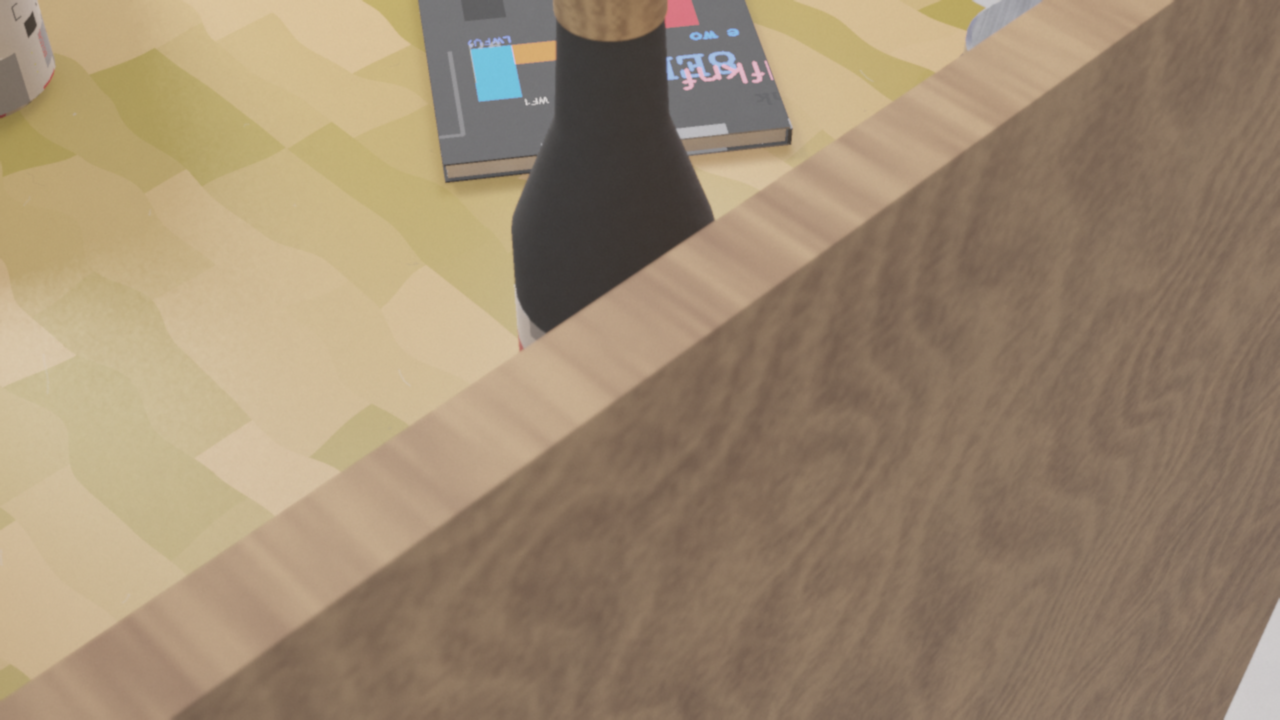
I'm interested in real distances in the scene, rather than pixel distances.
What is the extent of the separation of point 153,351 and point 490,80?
198 millimetres

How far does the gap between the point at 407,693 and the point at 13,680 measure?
31.2cm

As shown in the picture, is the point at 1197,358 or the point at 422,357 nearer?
the point at 1197,358

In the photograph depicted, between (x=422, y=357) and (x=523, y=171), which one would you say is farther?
(x=523, y=171)

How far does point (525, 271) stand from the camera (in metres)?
0.498

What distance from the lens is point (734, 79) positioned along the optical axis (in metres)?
0.764

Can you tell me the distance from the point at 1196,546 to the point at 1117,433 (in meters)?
0.189

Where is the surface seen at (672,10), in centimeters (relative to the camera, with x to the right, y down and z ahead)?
(1.5, -16.2, 80.0)

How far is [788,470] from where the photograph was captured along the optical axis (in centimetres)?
36.3

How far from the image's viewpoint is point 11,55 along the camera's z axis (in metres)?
0.739

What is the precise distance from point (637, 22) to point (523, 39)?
353 millimetres

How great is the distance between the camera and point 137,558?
59.4cm

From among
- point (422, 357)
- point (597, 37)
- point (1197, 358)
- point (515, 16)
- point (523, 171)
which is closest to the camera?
point (597, 37)

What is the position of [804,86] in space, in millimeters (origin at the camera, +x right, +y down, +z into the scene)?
(74, -123, 777)

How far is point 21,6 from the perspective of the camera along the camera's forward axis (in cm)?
73.5

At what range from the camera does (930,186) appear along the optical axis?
0.340 m

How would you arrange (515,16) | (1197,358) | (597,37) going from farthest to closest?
(515,16), (1197,358), (597,37)

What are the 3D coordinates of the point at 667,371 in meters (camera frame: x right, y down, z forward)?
(0.005, 0.002, 0.303)

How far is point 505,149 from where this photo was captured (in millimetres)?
730

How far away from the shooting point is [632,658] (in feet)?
1.172

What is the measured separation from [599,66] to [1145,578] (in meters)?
0.329

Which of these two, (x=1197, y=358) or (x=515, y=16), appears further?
(x=515, y=16)

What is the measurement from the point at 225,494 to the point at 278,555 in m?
0.353
